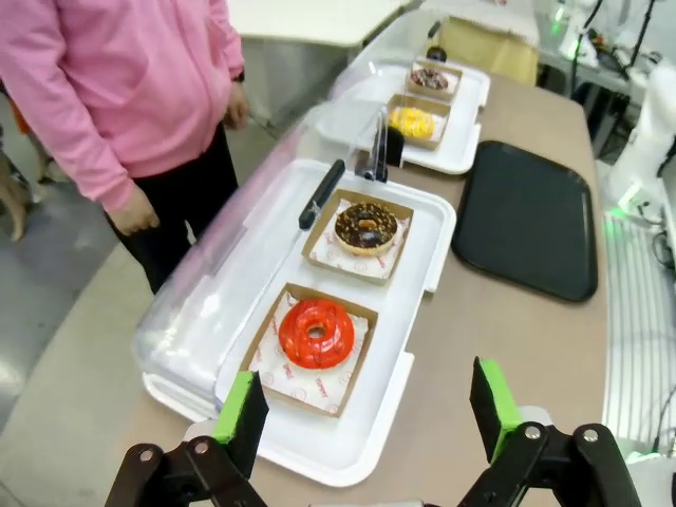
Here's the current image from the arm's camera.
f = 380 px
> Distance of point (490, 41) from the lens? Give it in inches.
49.1
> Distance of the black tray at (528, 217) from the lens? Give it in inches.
24.5
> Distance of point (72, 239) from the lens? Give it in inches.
69.8
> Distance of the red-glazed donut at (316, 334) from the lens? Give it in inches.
19.0
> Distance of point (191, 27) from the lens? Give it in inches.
21.0
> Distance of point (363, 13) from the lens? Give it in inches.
40.8
